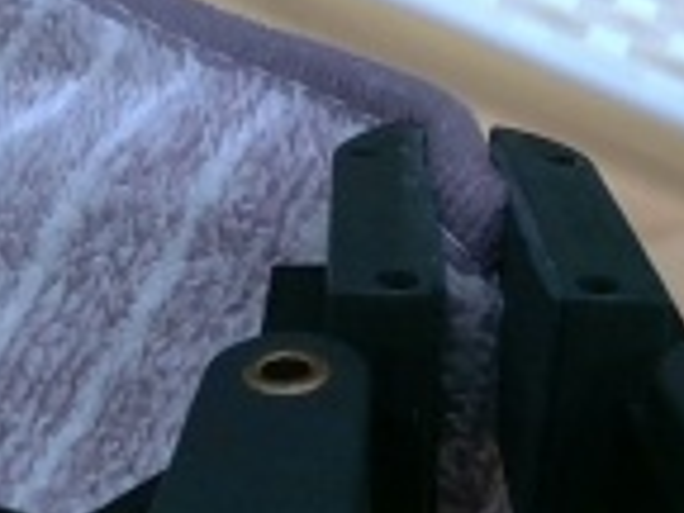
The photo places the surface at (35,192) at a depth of 11.5 centimeters.
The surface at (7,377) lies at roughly 10.7 centimeters from the camera.
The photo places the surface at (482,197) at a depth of 10.2 centimeters.
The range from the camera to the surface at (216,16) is 12.7 centimeters.
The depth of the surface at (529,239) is 8.8 centimeters.
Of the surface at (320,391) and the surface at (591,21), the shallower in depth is the surface at (320,391).
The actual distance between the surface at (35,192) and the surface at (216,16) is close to 3.1 centimeters.
